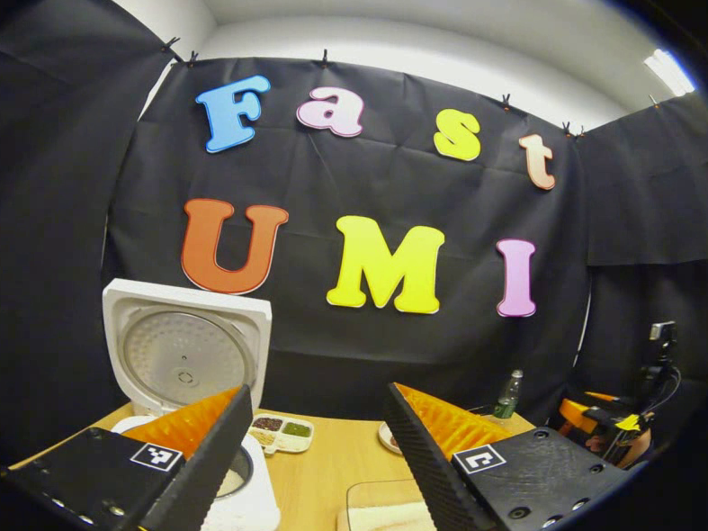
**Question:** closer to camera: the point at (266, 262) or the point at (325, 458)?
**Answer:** The point at (325, 458).

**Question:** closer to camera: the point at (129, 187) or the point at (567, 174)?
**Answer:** The point at (129, 187).

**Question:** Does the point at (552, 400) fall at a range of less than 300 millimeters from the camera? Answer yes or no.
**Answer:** No.

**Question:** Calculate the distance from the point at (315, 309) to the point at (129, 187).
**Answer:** ~722 millimeters.

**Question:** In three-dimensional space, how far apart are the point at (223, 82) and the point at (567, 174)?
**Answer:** ~1371 millimeters.

